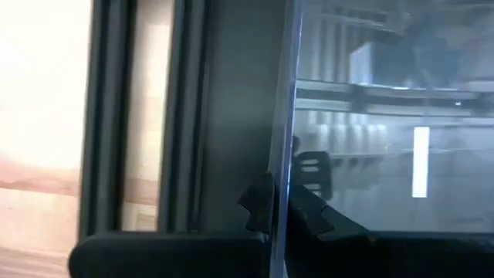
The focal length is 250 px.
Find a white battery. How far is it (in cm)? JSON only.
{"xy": [421, 162], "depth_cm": 16.1}
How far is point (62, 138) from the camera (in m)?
0.19
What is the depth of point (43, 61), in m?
0.19
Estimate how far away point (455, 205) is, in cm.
16.1
